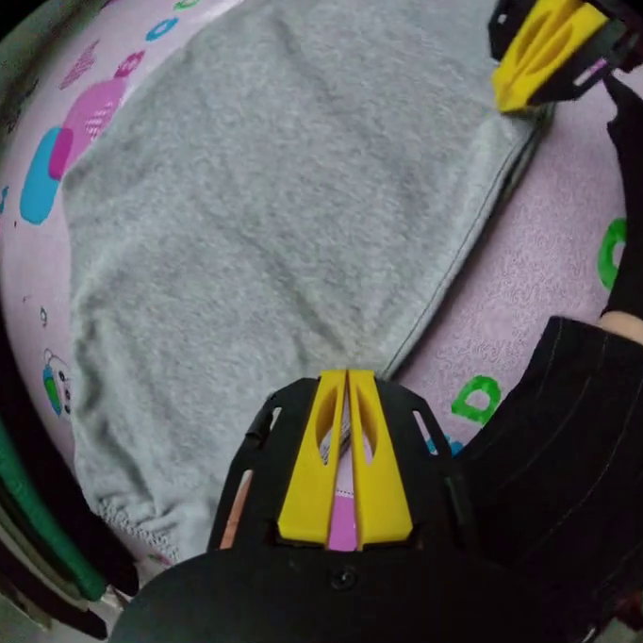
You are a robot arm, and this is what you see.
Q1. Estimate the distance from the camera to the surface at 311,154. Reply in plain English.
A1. The camera is 18 cm from the surface at 311,154.

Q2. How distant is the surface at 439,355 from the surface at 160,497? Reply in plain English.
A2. Around 33 cm.

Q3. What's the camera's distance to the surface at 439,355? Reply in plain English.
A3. The surface at 439,355 sits about 21 cm away.

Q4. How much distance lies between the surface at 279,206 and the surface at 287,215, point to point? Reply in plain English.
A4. ~1 cm

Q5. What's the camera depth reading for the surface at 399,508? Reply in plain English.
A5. The surface at 399,508 sits about 6 cm away.

